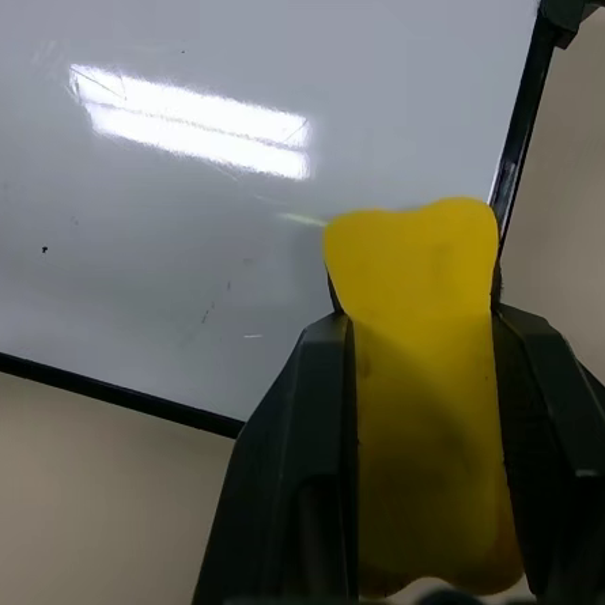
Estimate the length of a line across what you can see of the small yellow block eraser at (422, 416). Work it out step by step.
Real size ≈ 6.1 cm
Endpoints: (408, 210), (434, 574)
Size in pixels = √((434 − 408)² + (574 − 210)²) = 365 px
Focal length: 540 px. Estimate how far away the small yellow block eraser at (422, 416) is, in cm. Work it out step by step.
Depth = focal length × real size ÷ size in pixels = 540 × 6.1 ÷ 365 = 9.0 cm
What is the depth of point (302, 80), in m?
0.118
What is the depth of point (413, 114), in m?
0.117
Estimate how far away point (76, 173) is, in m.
0.116
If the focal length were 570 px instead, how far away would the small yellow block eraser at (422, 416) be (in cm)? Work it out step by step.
Depth = focal length × real size ÷ size in pixels = 570 × 6.1 ÷ 365 = 9.5 cm
